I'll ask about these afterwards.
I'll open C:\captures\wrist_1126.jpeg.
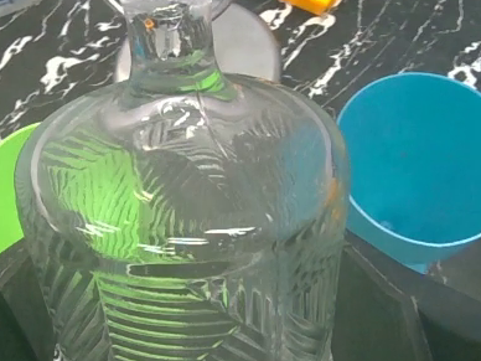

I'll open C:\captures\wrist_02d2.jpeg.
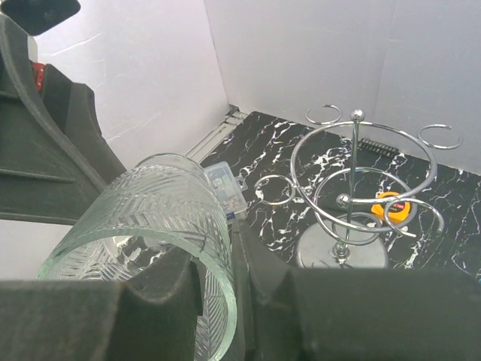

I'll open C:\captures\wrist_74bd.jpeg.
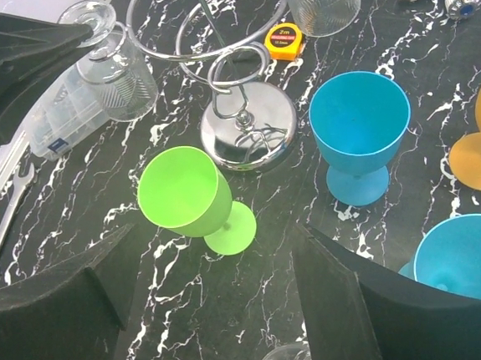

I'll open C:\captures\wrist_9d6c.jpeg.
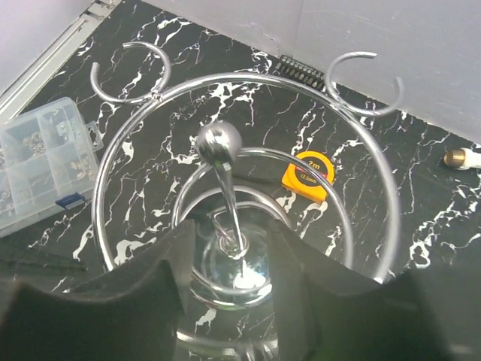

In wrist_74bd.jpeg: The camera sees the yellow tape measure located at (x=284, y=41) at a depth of 55.4 cm.
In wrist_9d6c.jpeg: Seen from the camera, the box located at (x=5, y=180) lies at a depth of 38.5 cm.
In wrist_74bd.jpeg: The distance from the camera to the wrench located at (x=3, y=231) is 59.0 cm.
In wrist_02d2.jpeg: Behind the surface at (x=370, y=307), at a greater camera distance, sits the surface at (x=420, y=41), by 49.5 cm.
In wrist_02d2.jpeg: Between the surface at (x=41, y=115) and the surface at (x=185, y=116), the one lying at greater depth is the surface at (x=185, y=116).
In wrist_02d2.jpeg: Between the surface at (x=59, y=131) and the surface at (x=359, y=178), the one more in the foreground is the surface at (x=59, y=131).
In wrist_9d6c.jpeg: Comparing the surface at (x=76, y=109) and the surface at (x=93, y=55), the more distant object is the surface at (x=93, y=55).
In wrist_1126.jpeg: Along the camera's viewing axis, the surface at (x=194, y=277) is 10.3 cm out.
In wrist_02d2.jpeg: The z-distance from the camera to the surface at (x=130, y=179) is 14.5 cm.
